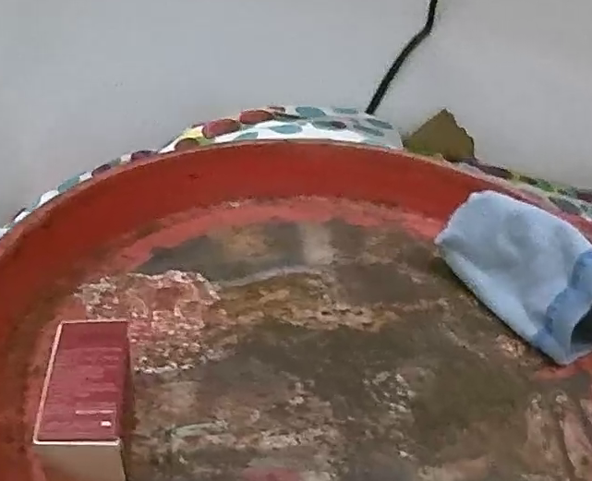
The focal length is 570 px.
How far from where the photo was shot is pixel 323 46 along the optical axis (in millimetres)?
461

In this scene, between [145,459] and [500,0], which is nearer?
[145,459]

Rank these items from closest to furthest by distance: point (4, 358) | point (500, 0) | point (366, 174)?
1. point (4, 358)
2. point (366, 174)
3. point (500, 0)

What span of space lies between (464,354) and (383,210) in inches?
5.35

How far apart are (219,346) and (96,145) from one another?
0.375 m

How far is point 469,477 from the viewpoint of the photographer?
18.9cm

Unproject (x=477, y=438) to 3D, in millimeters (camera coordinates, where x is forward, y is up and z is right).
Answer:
(207, -75, 73)

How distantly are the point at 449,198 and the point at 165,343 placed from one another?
203 mm

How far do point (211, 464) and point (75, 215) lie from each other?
158 mm

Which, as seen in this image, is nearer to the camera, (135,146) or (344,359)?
(344,359)

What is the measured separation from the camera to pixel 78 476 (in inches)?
6.36

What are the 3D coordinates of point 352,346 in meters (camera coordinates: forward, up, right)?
(0.248, -0.047, 0.025)

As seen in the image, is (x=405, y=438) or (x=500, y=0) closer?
(x=405, y=438)

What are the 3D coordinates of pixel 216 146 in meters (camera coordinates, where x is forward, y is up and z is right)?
(0.344, 0.059, -0.047)

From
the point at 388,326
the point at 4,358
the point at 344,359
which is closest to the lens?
the point at 4,358

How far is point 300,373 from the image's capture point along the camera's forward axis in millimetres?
231

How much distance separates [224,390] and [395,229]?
0.171 metres

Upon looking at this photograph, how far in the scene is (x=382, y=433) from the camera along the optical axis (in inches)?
8.06

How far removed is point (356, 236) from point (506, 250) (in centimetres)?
9.2

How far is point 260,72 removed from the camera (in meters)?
0.482

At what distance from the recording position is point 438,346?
0.253 meters

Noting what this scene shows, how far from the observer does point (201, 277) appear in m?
0.285

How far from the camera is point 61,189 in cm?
51.1
